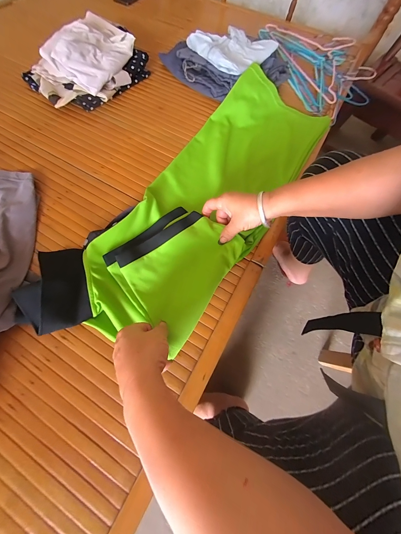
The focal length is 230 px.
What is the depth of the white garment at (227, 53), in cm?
59.2
